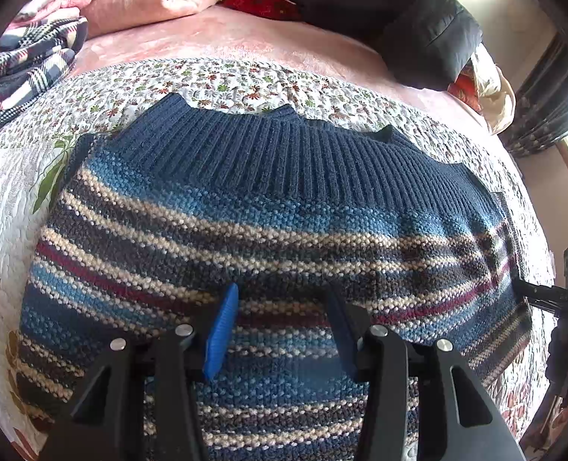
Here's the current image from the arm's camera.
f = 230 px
[request] Estimate how far from the lens pixel <410, 177> is.
[reply] 170 mm
[request] Looking at this photo, what's the depth of the striped sweater near <265, 226>?
[reply] 129 mm
[request] I need to know: is pixel <320, 240> over 200 mm from the camera? True or false?
[reply] False
[request] How far is pixel <237, 251> from where the picture was taken?
[reply] 123 mm
[request] Need the camera-distance difference: pixel <313, 88> minus pixel <168, 120>.
[reply] 113 mm
